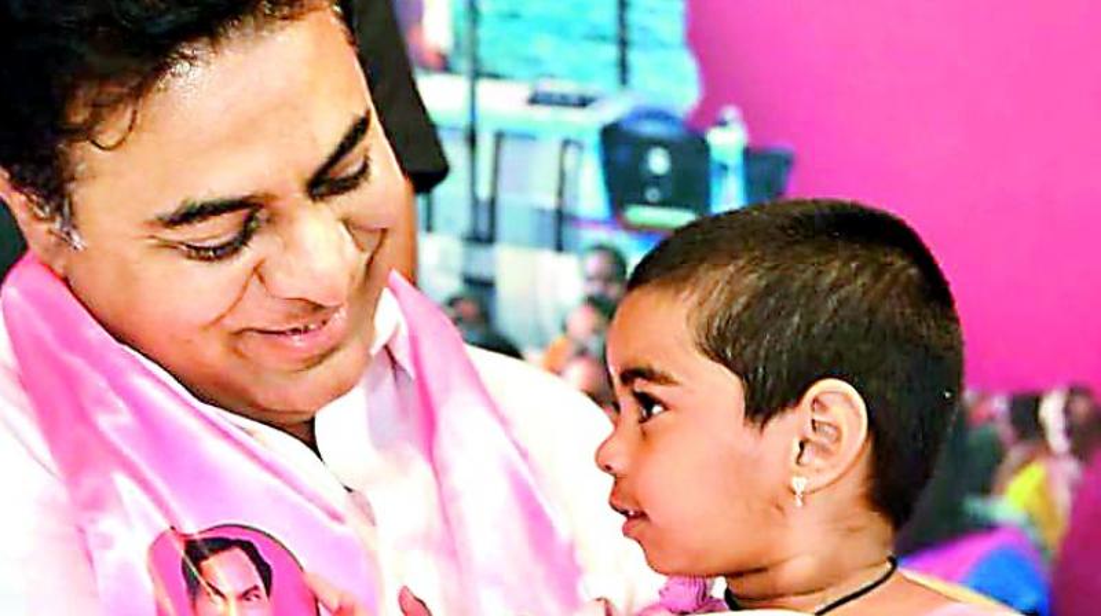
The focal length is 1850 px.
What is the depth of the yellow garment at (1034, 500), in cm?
232.6
